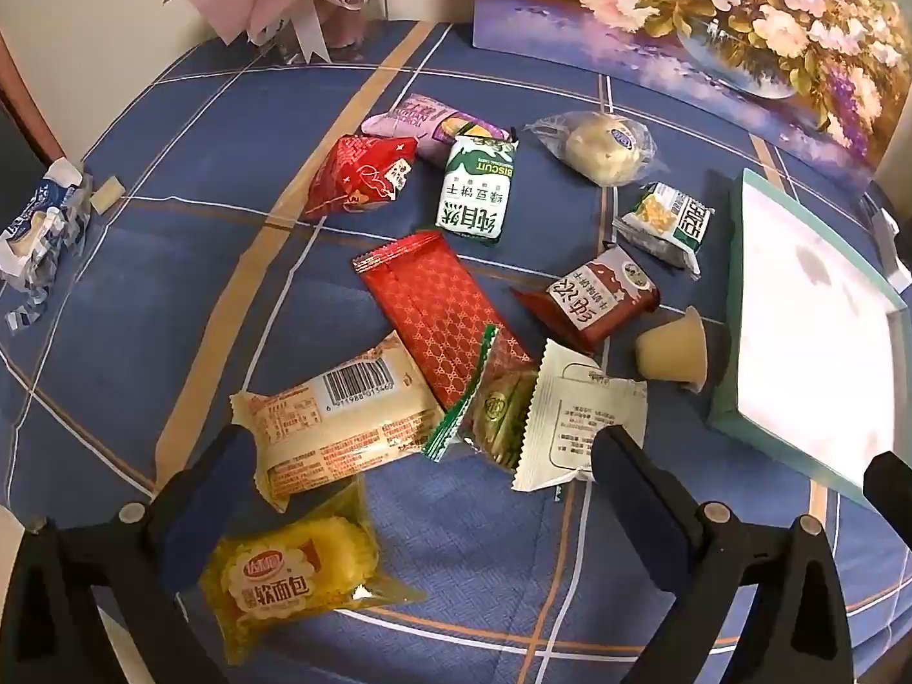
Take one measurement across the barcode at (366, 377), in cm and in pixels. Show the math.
Real size ~ 3.1 cm
Edge pixels: (327, 390), (389, 370)
Size in the image = sqrt((389 - 327)**2 + (390 - 370)**2) = 65 px
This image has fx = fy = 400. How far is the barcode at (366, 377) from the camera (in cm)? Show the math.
Depth = focal length * real size / size in the image = 400 * 3.1 / 65 = 19.1 cm
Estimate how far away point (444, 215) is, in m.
0.23
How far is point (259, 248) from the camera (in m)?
0.26
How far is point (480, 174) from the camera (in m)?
0.23
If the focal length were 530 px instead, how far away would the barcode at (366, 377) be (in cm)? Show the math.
Depth = focal length * real size / size in the image = 530 * 3.1 / 65 = 25.3 cm
